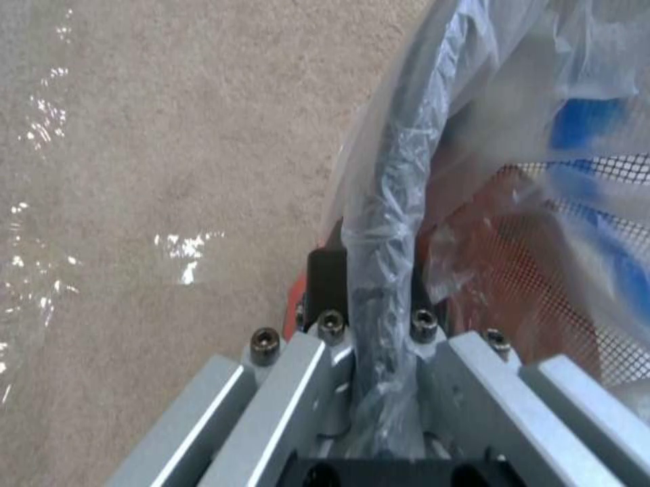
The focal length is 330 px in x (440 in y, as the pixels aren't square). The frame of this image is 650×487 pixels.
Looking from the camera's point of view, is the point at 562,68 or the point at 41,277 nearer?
the point at 562,68

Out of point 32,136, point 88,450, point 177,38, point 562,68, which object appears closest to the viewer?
point 562,68

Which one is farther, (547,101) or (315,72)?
(315,72)

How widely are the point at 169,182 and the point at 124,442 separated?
0.670 feet

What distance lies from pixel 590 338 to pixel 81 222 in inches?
17.46

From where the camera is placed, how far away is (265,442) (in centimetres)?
6.1

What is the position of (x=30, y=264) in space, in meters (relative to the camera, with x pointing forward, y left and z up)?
(0.328, 0.296, -0.016)

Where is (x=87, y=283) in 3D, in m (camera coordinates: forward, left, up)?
(0.335, 0.243, -0.031)

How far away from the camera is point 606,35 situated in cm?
13.0

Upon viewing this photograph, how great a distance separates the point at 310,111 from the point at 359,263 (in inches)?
14.28

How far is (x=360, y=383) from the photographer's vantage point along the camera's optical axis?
0.093 metres

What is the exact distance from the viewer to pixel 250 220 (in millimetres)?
384

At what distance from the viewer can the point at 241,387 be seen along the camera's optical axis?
79 mm

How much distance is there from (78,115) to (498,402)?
18.01 inches

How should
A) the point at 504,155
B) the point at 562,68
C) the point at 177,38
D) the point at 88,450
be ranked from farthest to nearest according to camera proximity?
the point at 177,38 → the point at 88,450 → the point at 504,155 → the point at 562,68

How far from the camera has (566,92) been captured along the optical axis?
146 mm

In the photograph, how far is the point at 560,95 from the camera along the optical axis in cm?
14.8

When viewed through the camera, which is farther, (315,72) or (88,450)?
(315,72)

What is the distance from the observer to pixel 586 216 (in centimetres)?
18.5

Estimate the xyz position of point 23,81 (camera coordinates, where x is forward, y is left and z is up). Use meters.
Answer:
(0.367, 0.337, 0.135)

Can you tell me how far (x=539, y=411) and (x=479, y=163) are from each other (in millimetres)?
141

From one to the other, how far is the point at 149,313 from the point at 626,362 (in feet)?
1.252

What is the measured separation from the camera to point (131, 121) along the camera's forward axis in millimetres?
382
